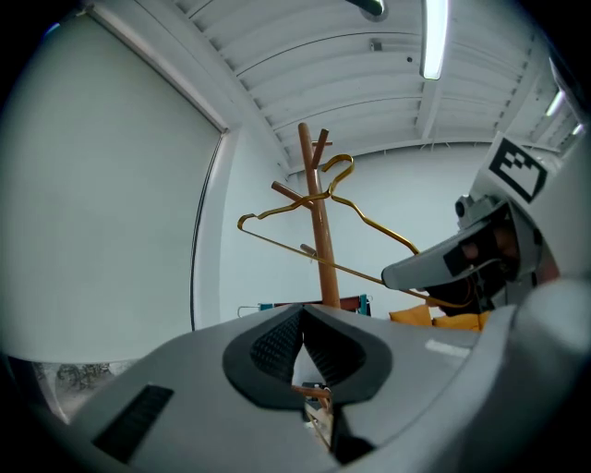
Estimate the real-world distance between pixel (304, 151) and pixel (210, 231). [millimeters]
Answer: approximately 682 mm
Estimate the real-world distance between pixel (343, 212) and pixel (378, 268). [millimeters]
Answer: approximately 740 mm
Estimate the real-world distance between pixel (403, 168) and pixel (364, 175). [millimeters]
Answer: approximately 538 mm
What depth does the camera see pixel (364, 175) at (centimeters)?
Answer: approximately 160.5 cm
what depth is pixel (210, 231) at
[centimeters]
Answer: approximately 73.1 cm
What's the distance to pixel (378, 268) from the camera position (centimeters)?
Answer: approximately 129.9 cm
